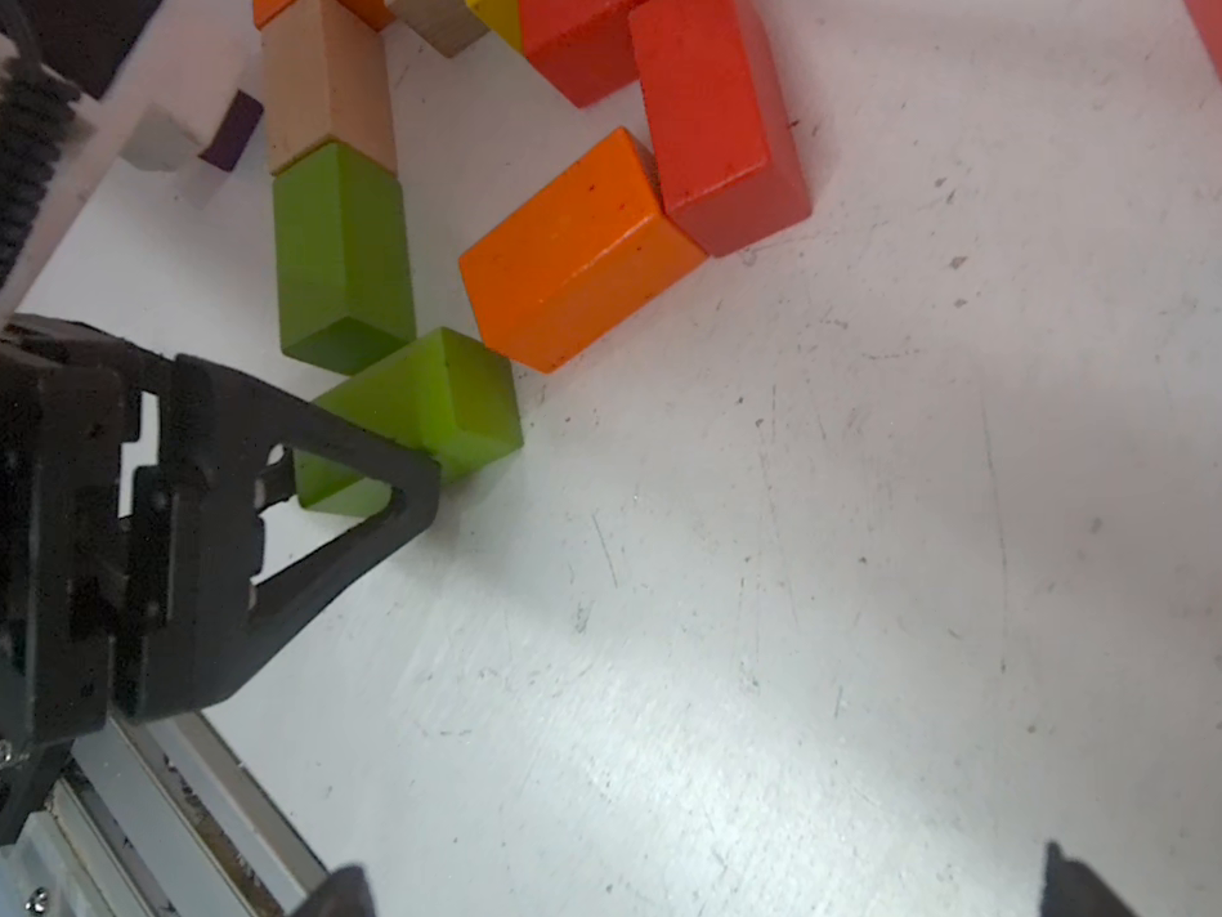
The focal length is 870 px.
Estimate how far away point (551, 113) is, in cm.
28.0
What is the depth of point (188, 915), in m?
0.272
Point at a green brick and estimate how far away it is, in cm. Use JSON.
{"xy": [339, 197], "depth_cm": 27.6}
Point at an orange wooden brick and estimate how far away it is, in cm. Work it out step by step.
Pixel: (589, 250)
Edges: (478, 327), (658, 197)
Size in pixels = √((658 − 478)² + (327 − 197)²) = 222 px
Actual size ≈ 6.1 cm
Depth = focal length × actual size / size in pixels = 870 × 6.1 / 222 = 23.9 cm
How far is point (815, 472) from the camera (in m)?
0.214
